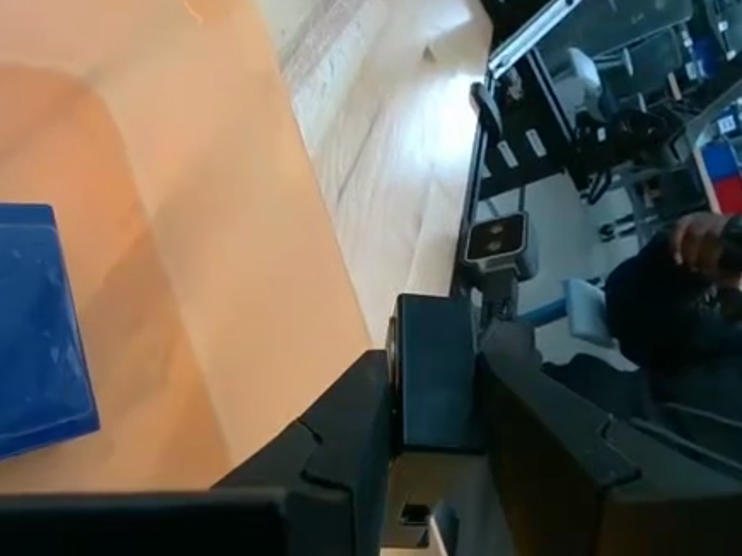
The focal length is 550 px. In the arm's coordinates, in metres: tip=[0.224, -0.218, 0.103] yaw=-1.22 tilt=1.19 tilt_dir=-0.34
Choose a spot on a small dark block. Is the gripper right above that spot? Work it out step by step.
Small dark block: at (437, 369)
Where the gripper would land: (105, 423)
Offset right in the picture ≈ -0.009 m (measured in the arm's xy plane; from this camera angle, the point appears right of the landing spot)
Offset up in the picture ≈ -0.003 m
Picture right, in the arm's axes = (cos(yaw), sin(yaw)) = (cos(-1.22), sin(-1.22)) = (0.344, -0.939)
Picture up, in the arm's axes = (-sin(yaw), cos(yaw)) = (0.939, 0.344)
Move = offset right × picture right + offset up × picture up = -0.009 × (0.344, -0.939) + (-0.003) × (0.939, 0.344) = (-0.006, 0.007) m
New position = tip + move = (0.224, -0.218) + (-0.006, 0.007) = (0.218, -0.211) m
Distance to move = √((-0.006)² + 0.007²) = 0.009 m
Lined up (within 0.02 m)? 0.009 < 0.02, so yes
